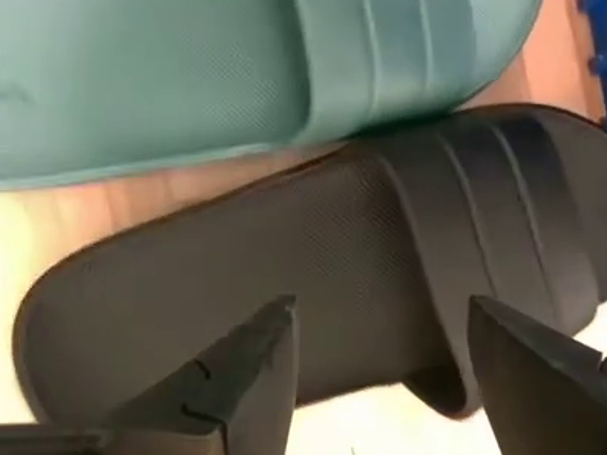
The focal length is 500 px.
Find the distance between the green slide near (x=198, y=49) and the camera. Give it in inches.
7.7 inches
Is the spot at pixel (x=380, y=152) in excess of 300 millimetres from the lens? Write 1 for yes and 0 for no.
0
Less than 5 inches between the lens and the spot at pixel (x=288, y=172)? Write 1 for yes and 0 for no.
0
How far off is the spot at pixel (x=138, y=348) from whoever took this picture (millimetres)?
189 millimetres
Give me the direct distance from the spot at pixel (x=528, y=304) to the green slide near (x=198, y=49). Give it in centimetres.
15.8 centimetres
